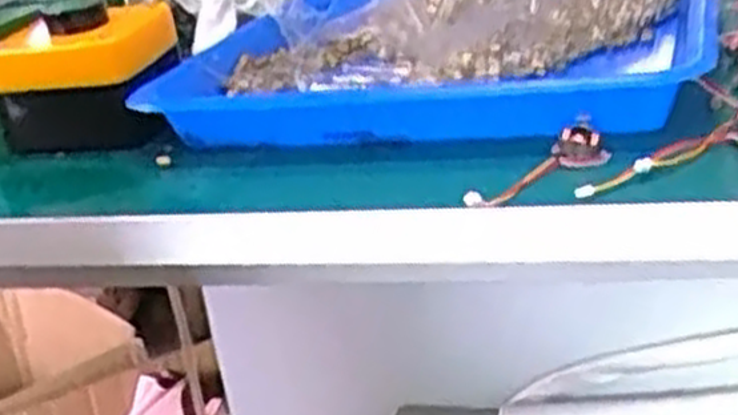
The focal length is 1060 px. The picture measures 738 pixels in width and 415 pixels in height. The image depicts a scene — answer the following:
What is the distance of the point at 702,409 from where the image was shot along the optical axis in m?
0.737

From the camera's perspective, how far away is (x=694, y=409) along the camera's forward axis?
29.16 inches

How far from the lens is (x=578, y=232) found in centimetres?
35.0

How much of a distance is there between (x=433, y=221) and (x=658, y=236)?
76 millimetres

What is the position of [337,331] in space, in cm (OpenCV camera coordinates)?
(-2.4, 9.8, 83.4)

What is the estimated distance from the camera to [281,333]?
85.9 cm

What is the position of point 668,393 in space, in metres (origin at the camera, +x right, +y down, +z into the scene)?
(0.211, 0.131, 0.741)

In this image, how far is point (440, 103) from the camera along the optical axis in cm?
42.0

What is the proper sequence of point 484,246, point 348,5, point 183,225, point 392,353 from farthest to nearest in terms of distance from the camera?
point 392,353 → point 348,5 → point 183,225 → point 484,246

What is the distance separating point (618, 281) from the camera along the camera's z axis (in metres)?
0.682

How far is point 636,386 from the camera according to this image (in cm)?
74.5

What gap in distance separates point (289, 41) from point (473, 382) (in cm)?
31.9

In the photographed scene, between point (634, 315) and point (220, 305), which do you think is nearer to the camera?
point (634, 315)

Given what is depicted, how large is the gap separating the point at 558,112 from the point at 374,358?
44.9 cm

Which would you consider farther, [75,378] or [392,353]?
[75,378]

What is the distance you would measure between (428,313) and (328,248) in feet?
1.334

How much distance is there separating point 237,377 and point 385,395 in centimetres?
13.5

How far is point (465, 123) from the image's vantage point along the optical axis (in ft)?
1.408

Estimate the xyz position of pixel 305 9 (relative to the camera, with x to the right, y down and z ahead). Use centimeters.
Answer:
(-3.5, -11.1, 59.9)

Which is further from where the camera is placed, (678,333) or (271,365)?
(271,365)

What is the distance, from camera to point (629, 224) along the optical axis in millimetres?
345

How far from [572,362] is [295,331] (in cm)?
22.9

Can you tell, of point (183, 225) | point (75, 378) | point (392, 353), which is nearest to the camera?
point (183, 225)
